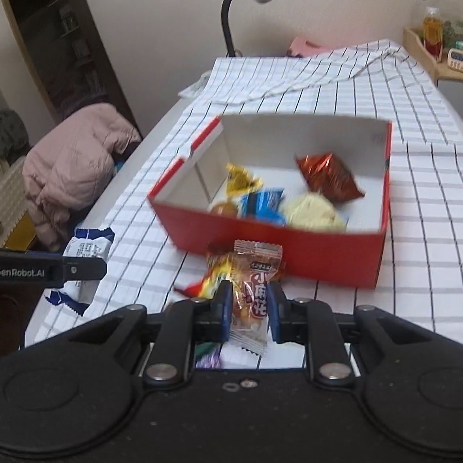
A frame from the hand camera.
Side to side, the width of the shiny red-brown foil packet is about 6.2 cm.
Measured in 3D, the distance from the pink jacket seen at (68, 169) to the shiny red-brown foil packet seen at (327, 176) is 97.7 cm.
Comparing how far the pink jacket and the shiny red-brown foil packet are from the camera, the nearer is the shiny red-brown foil packet.
